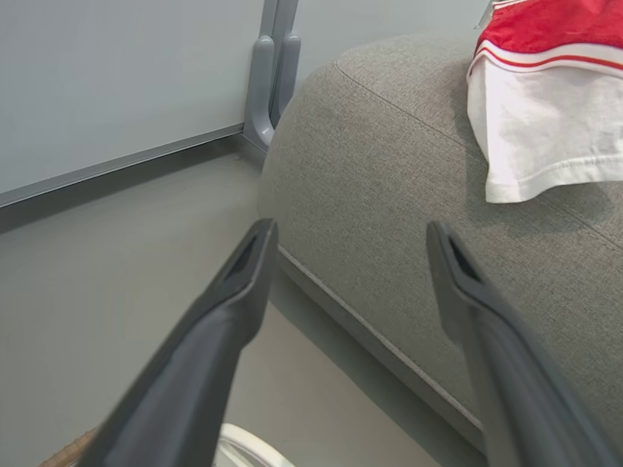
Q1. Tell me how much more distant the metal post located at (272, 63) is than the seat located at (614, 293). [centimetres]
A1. Around 39.4 cm

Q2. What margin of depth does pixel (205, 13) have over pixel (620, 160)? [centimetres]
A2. Around 26.7 cm

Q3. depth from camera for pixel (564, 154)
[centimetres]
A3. Around 23.4 cm

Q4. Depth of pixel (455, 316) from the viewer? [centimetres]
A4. Around 8.4 cm

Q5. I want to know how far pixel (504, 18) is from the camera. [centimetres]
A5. Around 27.5 cm

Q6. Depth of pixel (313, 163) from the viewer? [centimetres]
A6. Around 36.2 cm

